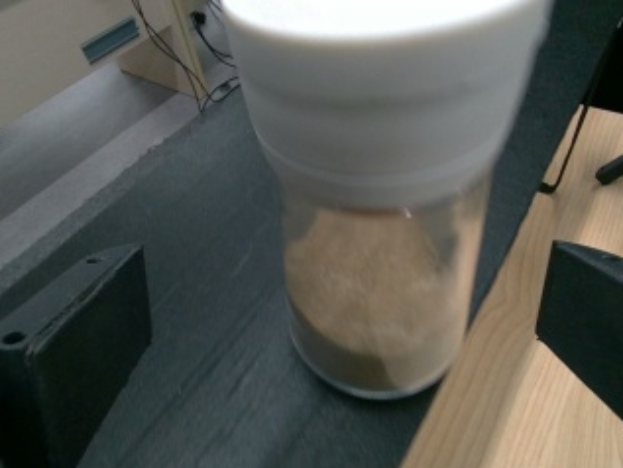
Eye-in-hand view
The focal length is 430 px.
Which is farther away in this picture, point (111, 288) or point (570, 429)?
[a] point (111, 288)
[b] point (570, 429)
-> b
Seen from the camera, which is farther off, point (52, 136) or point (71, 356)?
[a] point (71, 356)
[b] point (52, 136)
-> b
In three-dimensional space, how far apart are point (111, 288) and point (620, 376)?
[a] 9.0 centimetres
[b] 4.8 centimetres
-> a
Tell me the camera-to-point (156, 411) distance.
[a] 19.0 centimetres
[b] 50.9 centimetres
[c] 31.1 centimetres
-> a
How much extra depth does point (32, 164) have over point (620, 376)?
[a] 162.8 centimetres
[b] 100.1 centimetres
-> a
